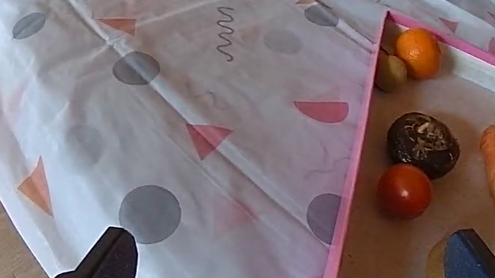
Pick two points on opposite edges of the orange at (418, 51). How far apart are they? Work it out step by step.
Actual size ≈ 4.1 cm
Opposite edges: (405, 30), (434, 75)
Size in the image = √((434 − 405)² + (75 − 30)²) = 54 px
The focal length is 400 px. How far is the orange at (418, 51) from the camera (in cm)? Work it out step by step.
Depth = focal length × actual size ÷ size in the image = 400 × 4.1 ÷ 54 = 30.4 cm
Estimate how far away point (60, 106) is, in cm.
20.8
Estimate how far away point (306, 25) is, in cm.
32.4
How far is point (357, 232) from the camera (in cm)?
19.7
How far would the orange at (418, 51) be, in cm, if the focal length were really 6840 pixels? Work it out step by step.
Depth = focal length × actual size ÷ size in the image = 6840 × 4.1 ÷ 54 = 519.3 cm
